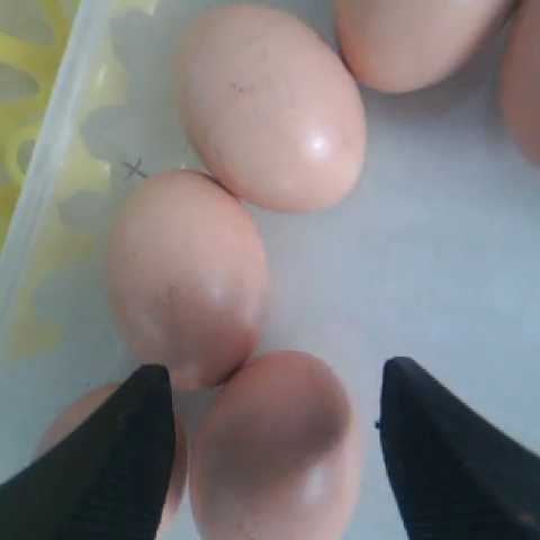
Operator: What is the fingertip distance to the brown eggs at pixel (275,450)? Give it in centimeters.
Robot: 1.3 centimeters
